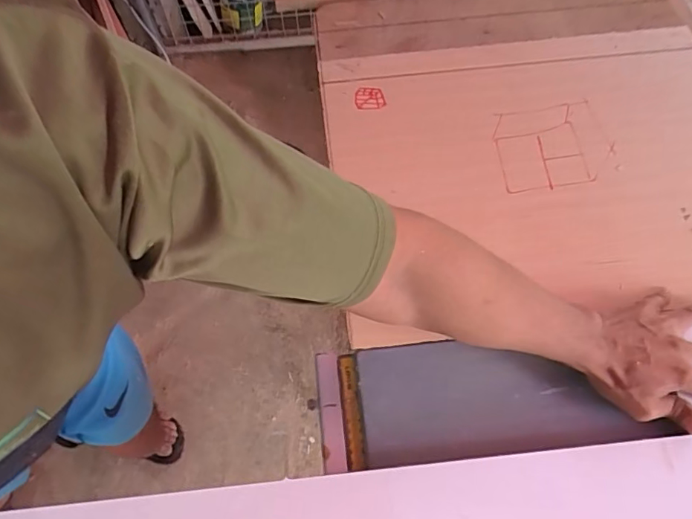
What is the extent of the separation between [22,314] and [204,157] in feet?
0.341

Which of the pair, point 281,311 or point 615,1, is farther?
point 281,311

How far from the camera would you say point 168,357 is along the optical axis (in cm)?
128.2

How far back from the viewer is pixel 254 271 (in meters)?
0.253

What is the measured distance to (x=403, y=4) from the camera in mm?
767

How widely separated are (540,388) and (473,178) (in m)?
0.262

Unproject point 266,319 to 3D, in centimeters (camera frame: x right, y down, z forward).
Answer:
(-22.9, 17.1, 139.1)

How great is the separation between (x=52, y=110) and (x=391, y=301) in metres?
0.234

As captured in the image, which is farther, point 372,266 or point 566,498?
point 566,498

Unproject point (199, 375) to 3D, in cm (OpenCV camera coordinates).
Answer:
(-38.5, 30.3, 127.4)

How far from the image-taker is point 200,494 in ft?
1.444

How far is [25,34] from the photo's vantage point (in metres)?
0.157

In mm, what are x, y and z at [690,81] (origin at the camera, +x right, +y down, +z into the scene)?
(491, -254, 696)

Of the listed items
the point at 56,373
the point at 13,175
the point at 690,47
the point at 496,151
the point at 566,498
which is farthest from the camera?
the point at 690,47

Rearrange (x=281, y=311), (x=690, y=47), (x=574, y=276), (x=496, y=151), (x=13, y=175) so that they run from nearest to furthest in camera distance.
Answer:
(x=13, y=175)
(x=574, y=276)
(x=496, y=151)
(x=690, y=47)
(x=281, y=311)

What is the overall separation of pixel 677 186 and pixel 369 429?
489mm

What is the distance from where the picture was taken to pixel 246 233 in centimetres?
23.5

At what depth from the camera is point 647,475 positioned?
0.446m

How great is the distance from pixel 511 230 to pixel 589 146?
0.178 metres

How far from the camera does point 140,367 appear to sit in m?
0.737

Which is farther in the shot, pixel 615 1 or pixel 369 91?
pixel 615 1

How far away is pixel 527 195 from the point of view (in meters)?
0.608

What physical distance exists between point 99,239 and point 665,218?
632 millimetres
